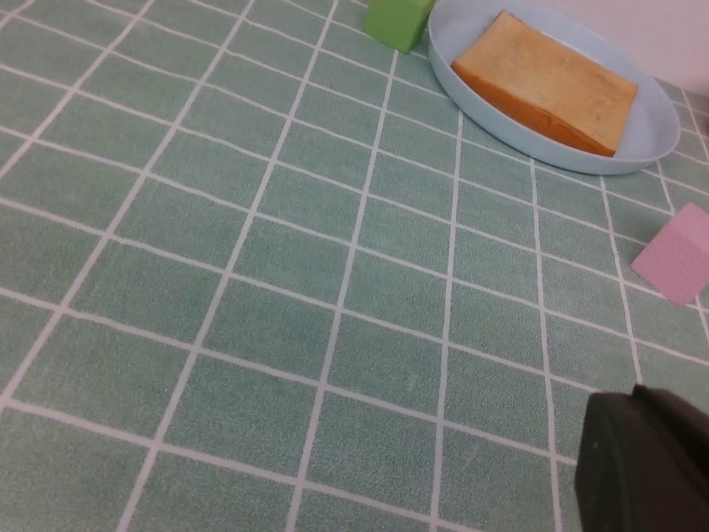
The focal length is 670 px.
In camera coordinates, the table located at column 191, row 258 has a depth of 27.3 cm.
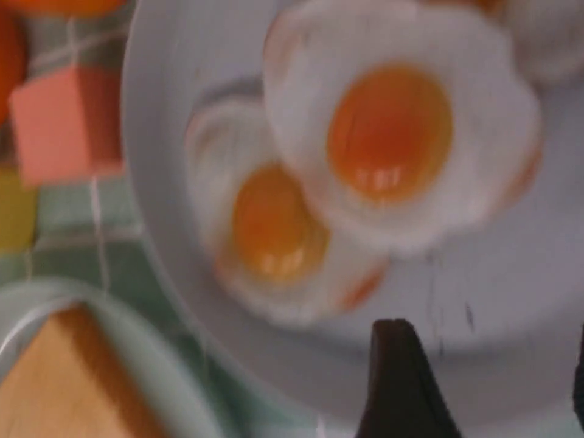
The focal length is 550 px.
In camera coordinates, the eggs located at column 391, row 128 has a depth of 16.5 cm.
